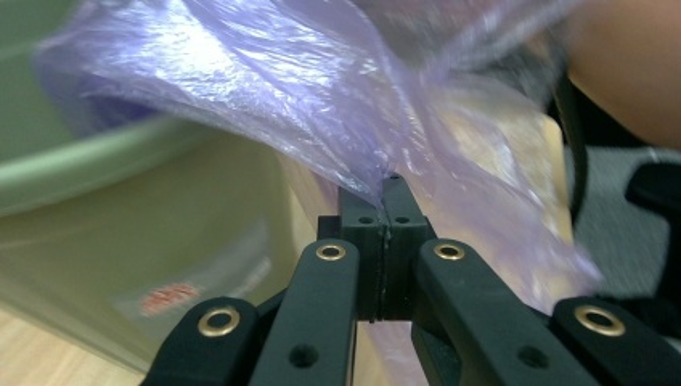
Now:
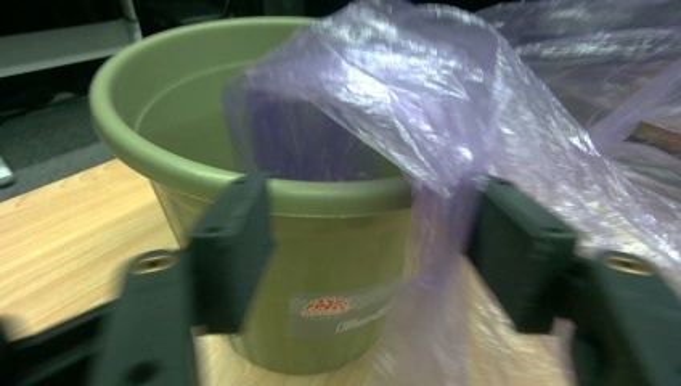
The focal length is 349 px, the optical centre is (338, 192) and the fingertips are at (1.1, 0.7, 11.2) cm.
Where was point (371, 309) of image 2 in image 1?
[233, 282]
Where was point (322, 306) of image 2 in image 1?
[161, 300]
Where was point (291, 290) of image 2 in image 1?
[106, 296]
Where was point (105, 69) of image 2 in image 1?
out of view
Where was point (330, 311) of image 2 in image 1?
[177, 302]
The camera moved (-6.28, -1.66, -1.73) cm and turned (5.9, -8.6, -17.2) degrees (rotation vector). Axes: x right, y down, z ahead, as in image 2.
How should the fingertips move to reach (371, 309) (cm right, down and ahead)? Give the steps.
Match in image 1: (233, 282)
Lens distortion: small
Corrected for the turn = (233, 282) rotated by (-5.9, 8.6, 17.2) degrees = (259, 289)
Shift in x = 259 - 371 = -112 px
Pixels from centre = 259 - 338 = -79 px
Depth = (focal length * move right - pixels from centre * move ahead) / shift = (349 * (-6.28) - (-79) * (-1.73)) / (-112) = (-2191.72 - 136.67) / (-112) = -2328.39 / (-112) = 20.8 cm
Right of the camera = (x - centre x) * depth / focal length = (371 - 338) * 20.8 / 349 = 2.0 cm
Down from the camera = (y - centre y) * depth / focal length = (309 - 192) * 20.8 / 349 = 7.0 cm
Offset = (right, down, depth) - fingertips = (2.0, 7.0, 20.8) - (1.1, 0.7, 11.2) = (0.9, 6.3, 9.6) cm
If I closed now, would that point be between the fingertips? no
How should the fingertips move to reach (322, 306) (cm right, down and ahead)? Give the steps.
Match in image 1: (161, 300)
Lens distortion: small
Corrected for the turn = (161, 300) rotated by (-5.9, 8.6, 17.2) degrees = (190, 283)
Shift in x = 190 - 322 = -132 px
Pixels from centre = 190 - 338 = -148 px
Depth = (focal length * move right - pixels from centre * move ahead) / shift = (349 * (-6.28) - (-148) * (-1.73)) / (-132) = (-2191.72 - 256.04) / (-132) = -2447.76 / (-132) = 18.5 cm
Right of the camera = (x - centre x) * depth / focal length = (322 - 338) * 18.5 / 349 = -0.8 cm
Down from the camera = (y - centre y) * depth / focal length = (306 - 192) * 18.5 / 349 = 6.0 cm
Offset = (right, down, depth) - fingertips = (-0.8, 6.0, 18.5) - (1.1, 0.7, 11.2) = (-1.9, 5.3, 7.3) cm
If I closed now, would that point be between the fingertips? no
